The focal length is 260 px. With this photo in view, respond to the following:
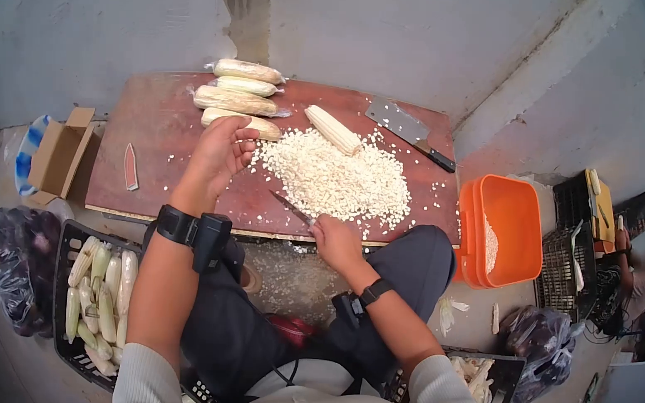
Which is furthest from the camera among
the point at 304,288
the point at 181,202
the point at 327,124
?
the point at 304,288

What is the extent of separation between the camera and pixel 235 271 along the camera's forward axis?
1.385 feet

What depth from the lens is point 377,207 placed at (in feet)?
1.88

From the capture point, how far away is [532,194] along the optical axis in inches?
25.31

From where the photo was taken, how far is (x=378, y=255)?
546 mm

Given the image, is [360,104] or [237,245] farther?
[360,104]

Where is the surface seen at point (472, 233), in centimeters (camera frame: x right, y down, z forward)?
(38.6, 8.4, 57.1)

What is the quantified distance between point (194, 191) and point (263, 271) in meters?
0.54

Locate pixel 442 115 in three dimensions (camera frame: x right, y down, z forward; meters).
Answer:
(0.373, -0.265, 0.694)

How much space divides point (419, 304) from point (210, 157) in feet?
1.43

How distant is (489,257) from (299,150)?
763mm

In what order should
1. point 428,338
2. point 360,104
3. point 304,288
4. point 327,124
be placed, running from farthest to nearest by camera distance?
point 304,288
point 360,104
point 327,124
point 428,338

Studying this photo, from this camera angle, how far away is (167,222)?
246mm

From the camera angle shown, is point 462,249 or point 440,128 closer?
point 462,249

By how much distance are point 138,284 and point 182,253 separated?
7.5 cm

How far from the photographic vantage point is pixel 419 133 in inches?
25.48

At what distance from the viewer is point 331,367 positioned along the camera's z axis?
1.261 ft

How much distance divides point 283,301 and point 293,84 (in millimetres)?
629

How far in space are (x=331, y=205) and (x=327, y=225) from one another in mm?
83

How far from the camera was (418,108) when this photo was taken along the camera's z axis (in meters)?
0.67

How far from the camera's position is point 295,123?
0.58m

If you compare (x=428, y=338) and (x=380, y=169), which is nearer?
(x=428, y=338)

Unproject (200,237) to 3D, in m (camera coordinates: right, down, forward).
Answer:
(-0.132, 0.040, 0.252)
